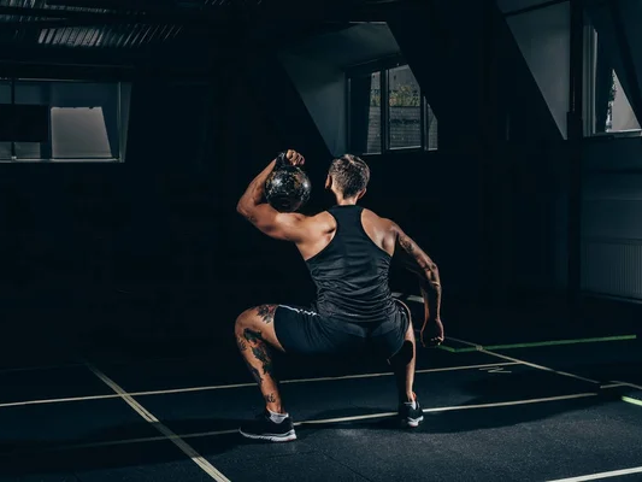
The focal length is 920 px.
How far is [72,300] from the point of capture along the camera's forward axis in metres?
10.8

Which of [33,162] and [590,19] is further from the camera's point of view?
[33,162]

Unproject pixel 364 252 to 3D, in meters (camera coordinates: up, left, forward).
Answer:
(-0.05, -0.21, 4.42)

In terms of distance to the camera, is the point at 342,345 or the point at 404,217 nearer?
the point at 342,345

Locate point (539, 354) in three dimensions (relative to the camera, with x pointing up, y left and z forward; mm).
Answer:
(-894, -1712, 7230)

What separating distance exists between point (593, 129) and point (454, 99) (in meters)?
2.04

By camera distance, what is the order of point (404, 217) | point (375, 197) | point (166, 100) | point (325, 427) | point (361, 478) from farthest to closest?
point (166, 100) → point (375, 197) → point (404, 217) → point (325, 427) → point (361, 478)

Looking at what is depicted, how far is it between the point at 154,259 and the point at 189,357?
7632mm

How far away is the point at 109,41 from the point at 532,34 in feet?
32.0

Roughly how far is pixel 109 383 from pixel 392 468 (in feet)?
8.66

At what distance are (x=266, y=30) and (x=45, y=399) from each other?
10.5m

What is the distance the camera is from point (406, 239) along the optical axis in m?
4.57

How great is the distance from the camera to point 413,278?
1254 cm

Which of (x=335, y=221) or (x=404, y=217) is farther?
(x=404, y=217)

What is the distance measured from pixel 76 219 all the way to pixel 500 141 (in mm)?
9081

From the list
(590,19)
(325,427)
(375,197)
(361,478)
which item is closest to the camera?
(361,478)

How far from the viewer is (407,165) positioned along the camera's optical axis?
14.4m

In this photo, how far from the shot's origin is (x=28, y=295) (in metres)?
11.4

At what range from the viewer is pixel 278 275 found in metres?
13.2

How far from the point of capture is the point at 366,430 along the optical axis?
4.79 metres

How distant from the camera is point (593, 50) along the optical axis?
11.2 meters

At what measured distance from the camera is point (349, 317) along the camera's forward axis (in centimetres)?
439

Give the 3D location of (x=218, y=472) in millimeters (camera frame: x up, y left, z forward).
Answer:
(-1018, 450, 4042)
